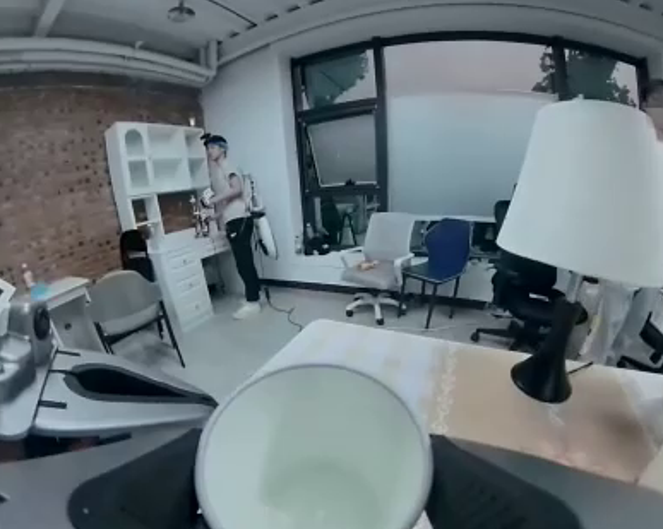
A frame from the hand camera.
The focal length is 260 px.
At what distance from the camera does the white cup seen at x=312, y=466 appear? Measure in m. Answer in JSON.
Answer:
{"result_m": 0.076}
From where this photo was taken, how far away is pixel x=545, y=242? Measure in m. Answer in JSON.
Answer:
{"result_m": 0.220}
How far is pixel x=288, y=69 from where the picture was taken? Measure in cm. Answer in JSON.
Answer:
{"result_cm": 251.7}
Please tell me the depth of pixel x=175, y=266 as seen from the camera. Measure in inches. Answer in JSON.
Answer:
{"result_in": 78.4}
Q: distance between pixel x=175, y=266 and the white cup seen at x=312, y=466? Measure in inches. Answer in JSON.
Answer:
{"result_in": 91.3}
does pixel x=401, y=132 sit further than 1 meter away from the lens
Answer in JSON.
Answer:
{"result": true}
